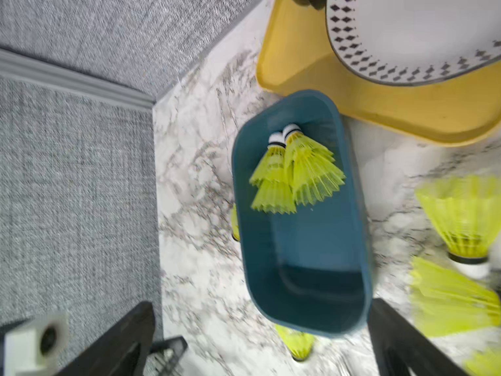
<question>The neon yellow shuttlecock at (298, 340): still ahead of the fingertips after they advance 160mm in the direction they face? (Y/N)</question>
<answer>N</answer>
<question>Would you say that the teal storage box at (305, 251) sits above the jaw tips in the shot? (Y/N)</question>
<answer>Y</answer>
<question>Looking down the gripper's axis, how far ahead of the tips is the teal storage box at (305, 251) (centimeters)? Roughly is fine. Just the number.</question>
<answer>18</answer>
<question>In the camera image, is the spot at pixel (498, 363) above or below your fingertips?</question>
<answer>below</answer>
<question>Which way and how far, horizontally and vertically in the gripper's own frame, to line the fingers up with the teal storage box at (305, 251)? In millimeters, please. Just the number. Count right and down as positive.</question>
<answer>(+63, +122)</answer>
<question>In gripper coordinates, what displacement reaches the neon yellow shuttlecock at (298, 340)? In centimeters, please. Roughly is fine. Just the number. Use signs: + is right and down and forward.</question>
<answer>(+5, +20, +11)</answer>
